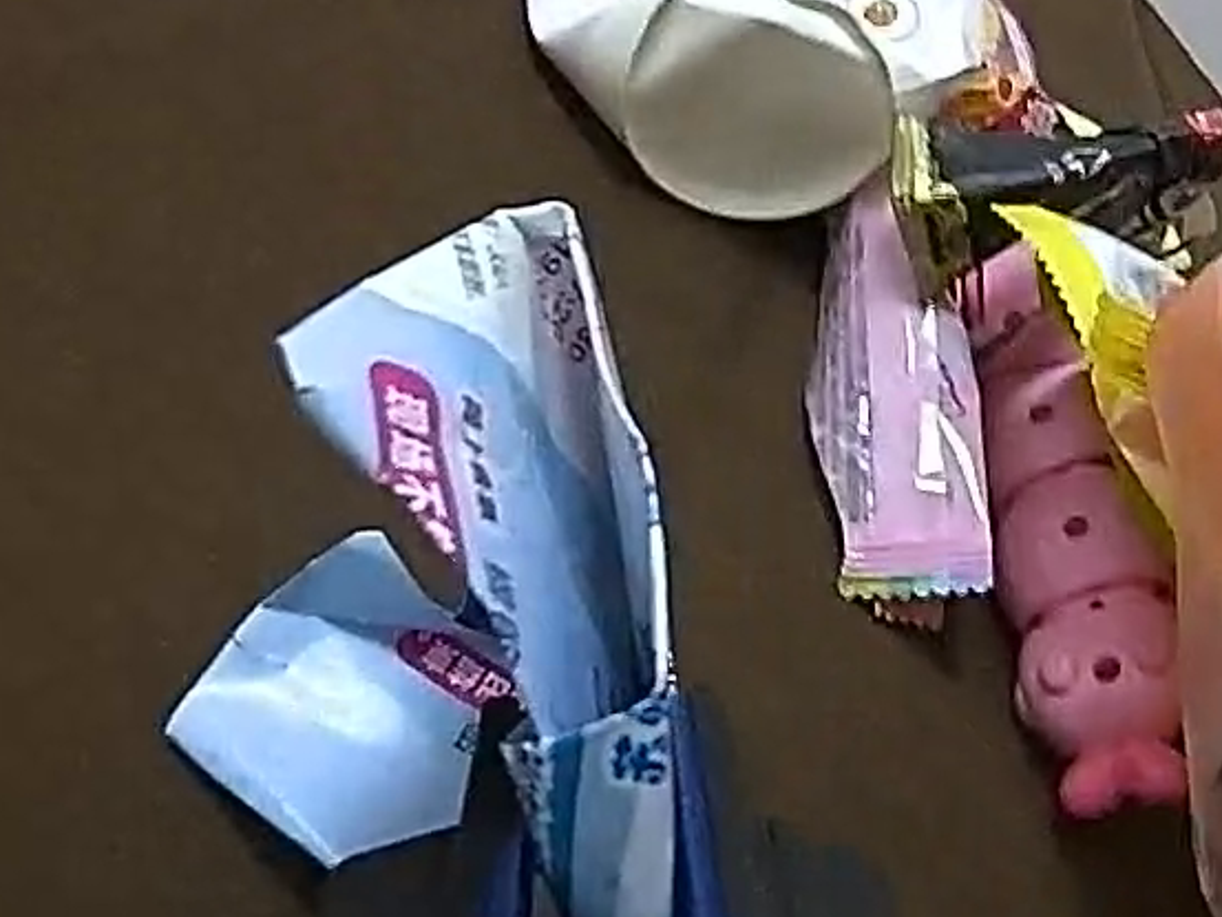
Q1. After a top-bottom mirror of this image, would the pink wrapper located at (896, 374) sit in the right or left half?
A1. Right

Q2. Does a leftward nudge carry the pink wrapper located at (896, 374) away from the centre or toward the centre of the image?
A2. Toward the centre

